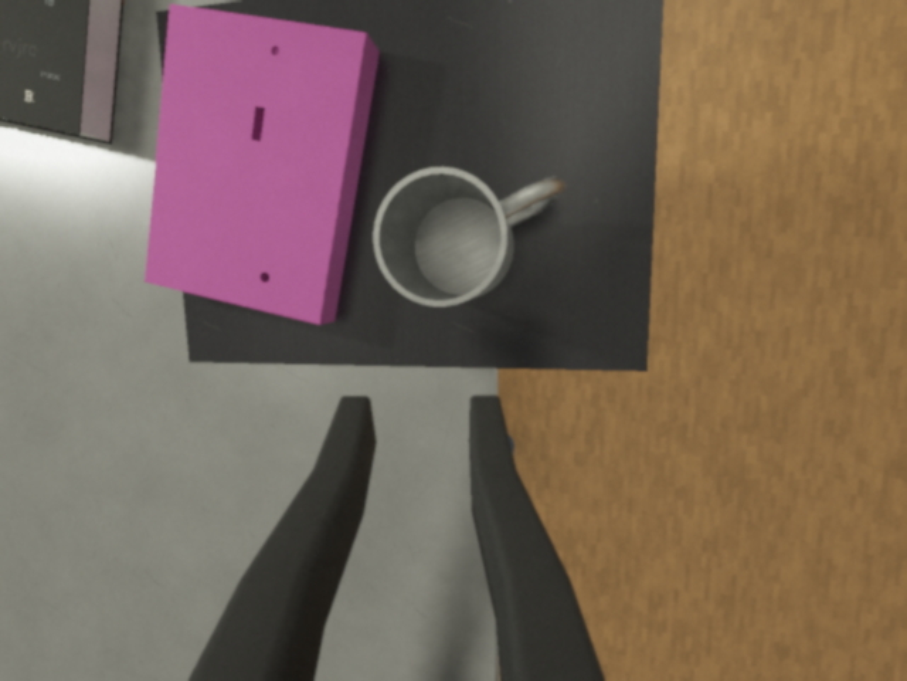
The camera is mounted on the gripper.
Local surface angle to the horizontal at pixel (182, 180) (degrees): 0°
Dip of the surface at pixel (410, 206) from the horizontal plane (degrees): 90°
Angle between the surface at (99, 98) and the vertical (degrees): 0°
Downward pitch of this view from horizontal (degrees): 77°
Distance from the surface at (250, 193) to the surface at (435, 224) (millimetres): 125 millimetres
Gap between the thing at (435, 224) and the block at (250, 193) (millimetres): 46 millimetres
